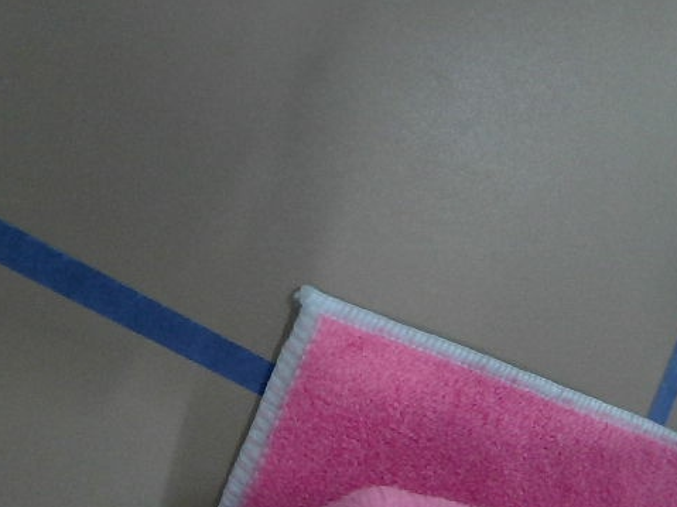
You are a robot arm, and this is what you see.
[request] What's the camera depth reading for pixel x=37, y=400? Report lengths in inches. Round it. Number only.
[reply] 7
[request] Tell me how far into the scene pixel x=246, y=76 sits, measured from the camera. Report lengths in inches. Round it. Number only.
[reply] 8
[request] Tell me the distance from the viewpoint to pixel x=458, y=338. Report lengths in inches. Round it. Number only.
[reply] 9
[request] How far is pixel x=467, y=10 from where the picture was taken? Report lengths in inches. Round it. Number only.
[reply] 9
[request] Is pixel x=75, y=259 nearer than 9 inches to the camera or not? (Y/N)
[reply] Y
[request] What distance is pixel x=259, y=239 from the camera at? Report lengths in inches. Round it. Number only.
[reply] 8
